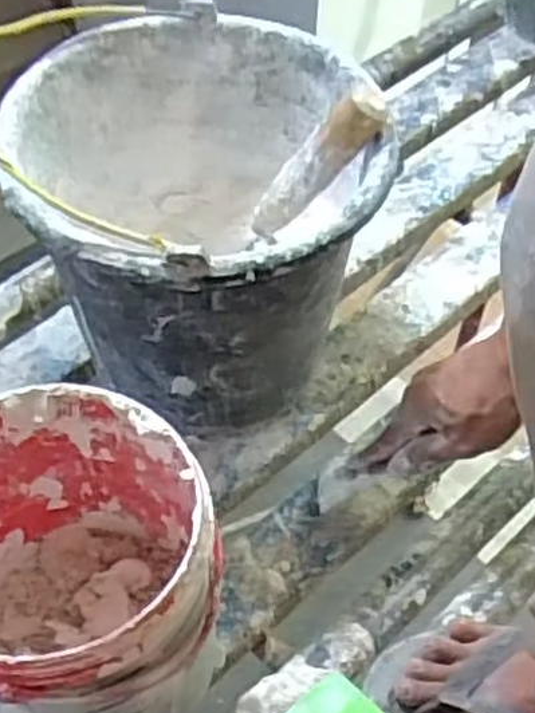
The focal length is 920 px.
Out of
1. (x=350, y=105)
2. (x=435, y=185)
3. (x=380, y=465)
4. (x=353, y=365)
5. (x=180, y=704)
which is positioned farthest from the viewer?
(x=435, y=185)

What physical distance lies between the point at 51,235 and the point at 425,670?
15.00 inches

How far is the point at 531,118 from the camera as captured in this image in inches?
41.35

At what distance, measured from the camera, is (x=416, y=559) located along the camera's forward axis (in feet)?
2.25

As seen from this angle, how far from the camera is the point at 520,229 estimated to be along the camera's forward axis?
384mm

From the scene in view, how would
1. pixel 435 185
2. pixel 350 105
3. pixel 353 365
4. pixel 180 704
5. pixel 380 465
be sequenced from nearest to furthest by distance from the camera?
pixel 180 704, pixel 350 105, pixel 380 465, pixel 353 365, pixel 435 185

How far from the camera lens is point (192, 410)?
2.349ft

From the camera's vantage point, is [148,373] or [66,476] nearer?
[66,476]

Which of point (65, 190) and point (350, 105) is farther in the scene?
point (65, 190)

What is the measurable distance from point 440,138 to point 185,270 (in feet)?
1.83

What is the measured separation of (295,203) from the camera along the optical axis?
2.243ft

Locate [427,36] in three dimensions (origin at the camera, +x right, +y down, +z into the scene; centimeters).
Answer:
(19.0, -37.7, 115.8)

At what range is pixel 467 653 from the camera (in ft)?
2.06

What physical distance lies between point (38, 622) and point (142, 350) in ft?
0.68

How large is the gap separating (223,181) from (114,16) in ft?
0.52

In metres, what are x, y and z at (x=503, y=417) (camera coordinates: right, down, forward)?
(0.162, 0.043, 0.632)

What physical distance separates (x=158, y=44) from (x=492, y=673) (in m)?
0.53

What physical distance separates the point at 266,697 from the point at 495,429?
24.4 centimetres

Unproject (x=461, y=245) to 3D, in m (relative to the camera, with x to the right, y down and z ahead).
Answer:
(0.187, -0.104, 0.907)

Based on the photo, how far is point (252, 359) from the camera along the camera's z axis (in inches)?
26.38

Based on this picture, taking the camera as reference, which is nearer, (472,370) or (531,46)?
(472,370)

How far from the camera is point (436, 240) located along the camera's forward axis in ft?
3.12

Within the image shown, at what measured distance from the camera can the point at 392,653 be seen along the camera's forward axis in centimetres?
62.9
